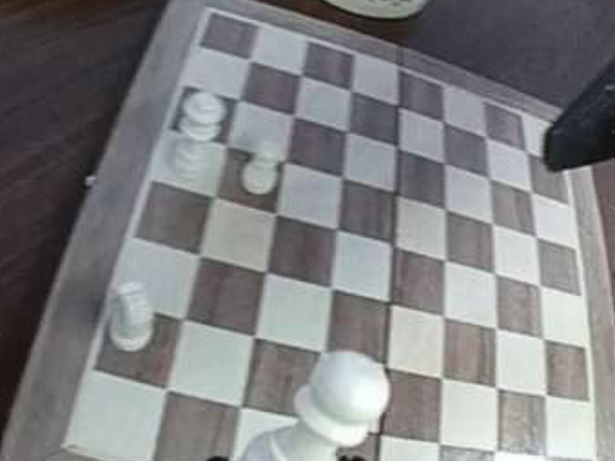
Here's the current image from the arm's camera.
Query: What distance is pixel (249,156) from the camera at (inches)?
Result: Depth: 11.6in.
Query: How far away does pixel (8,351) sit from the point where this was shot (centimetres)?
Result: Pixel (8,351) sits about 23.7cm away.
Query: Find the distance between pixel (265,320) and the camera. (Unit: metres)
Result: Approximately 0.256m.
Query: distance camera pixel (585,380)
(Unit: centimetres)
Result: The camera is 29.2cm from pixel (585,380).
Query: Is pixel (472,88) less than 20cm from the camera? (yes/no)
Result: no
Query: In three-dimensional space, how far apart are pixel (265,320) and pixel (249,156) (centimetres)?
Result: It's about 8.3cm.
